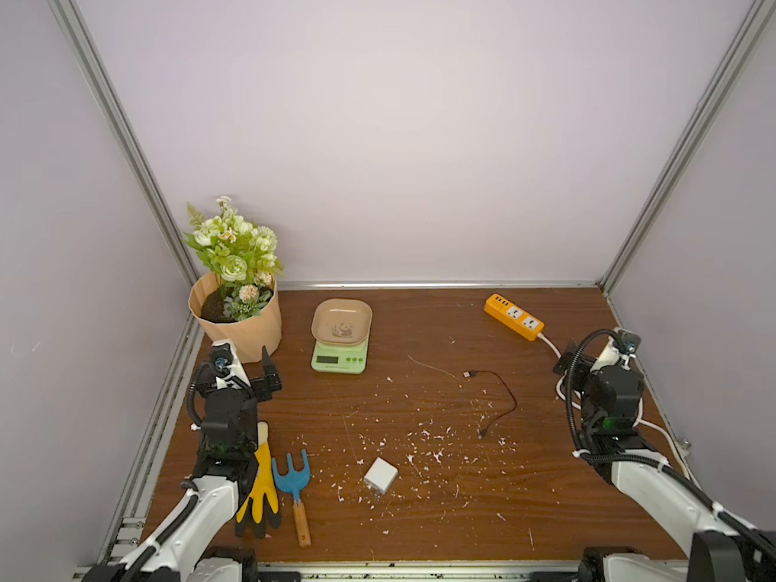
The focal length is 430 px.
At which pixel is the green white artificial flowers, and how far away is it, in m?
(243, 263), 0.914 m
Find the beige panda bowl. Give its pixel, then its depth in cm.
(336, 322), 110.3 cm
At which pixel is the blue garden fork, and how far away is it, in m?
(292, 479), 0.872 m
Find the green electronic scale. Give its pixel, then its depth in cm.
(328, 358), 106.3 cm
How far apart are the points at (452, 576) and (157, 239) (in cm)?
101.5
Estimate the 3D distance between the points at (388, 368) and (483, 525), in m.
0.40
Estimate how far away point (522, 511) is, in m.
0.84
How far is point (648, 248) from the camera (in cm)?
110.8
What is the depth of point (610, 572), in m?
0.63
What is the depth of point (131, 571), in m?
0.43
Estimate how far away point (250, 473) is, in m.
0.65
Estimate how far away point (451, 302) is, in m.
1.21
